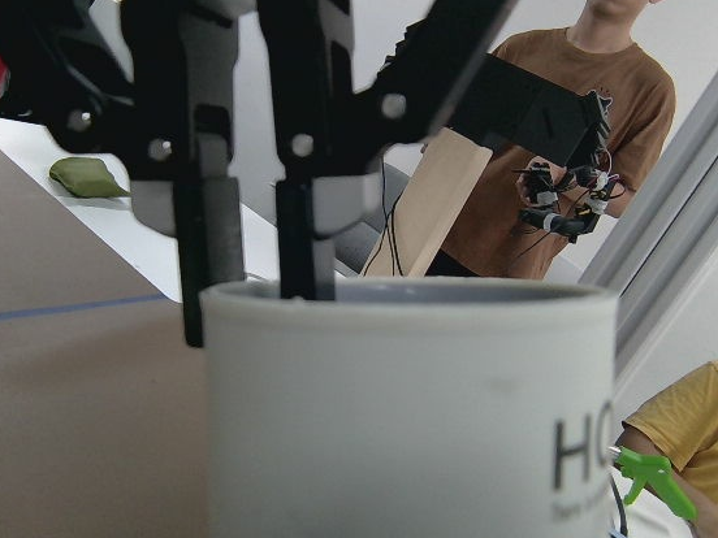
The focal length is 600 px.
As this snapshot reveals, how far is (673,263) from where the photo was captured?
16.28 inches

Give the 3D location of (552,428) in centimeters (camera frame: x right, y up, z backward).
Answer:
(4.0, -3.3, -12.5)

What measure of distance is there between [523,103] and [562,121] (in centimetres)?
7.6

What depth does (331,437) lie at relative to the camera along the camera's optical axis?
11.7cm

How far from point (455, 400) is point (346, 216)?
1.72 inches

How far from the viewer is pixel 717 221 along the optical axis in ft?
1.31

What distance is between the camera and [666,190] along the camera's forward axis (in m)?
0.41

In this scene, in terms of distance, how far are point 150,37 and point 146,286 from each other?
59.9 centimetres

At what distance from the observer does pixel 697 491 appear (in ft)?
3.59

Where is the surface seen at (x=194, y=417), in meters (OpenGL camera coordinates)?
(-0.143, -0.129, -0.519)

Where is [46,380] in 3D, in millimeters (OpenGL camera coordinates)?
(-250, -89, -475)

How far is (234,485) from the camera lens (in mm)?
129

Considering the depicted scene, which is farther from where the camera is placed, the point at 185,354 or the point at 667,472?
the point at 667,472

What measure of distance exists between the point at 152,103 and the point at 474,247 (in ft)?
4.81

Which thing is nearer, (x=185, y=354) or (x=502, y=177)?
(x=185, y=354)

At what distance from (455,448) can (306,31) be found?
86 millimetres

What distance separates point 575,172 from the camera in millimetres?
1093

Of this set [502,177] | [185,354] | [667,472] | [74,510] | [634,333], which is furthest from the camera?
[502,177]

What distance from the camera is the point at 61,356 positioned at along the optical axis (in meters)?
0.51

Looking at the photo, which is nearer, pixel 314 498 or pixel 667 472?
pixel 314 498

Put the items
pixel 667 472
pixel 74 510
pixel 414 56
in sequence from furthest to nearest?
pixel 667 472, pixel 74 510, pixel 414 56

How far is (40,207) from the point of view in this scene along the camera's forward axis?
2.414ft

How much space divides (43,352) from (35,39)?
443 millimetres
